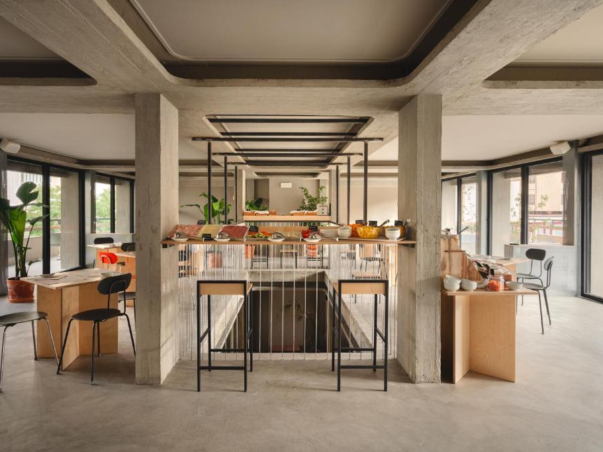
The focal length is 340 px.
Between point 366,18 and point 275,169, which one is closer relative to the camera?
point 366,18

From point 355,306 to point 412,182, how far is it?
10.6 ft

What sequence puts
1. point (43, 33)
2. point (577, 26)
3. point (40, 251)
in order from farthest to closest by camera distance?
point (40, 251), point (577, 26), point (43, 33)

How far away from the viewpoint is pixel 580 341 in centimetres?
442

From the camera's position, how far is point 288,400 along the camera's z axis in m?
2.90

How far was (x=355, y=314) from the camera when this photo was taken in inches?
217

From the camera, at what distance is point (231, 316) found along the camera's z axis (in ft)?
19.1

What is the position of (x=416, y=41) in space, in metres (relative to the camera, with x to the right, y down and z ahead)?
(0.94, -1.52, 2.81)

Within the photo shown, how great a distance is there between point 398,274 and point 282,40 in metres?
2.60

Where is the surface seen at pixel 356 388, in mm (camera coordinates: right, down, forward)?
(508, 1508, 3154)

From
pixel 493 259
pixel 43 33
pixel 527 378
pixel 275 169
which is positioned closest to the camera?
pixel 43 33

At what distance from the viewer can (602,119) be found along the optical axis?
517cm

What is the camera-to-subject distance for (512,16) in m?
2.03

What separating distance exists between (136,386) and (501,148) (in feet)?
26.7

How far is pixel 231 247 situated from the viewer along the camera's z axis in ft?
25.2

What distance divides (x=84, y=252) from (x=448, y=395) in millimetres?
9824

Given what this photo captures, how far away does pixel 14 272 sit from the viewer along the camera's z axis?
6.78 metres

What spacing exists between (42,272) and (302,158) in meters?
6.80

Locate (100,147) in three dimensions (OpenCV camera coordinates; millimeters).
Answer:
(-4321, -1695, 7150)

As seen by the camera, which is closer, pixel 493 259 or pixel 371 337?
pixel 371 337

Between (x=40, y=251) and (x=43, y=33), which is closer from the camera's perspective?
(x=43, y=33)

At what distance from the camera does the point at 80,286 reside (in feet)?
12.7

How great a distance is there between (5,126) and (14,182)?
2.12 meters
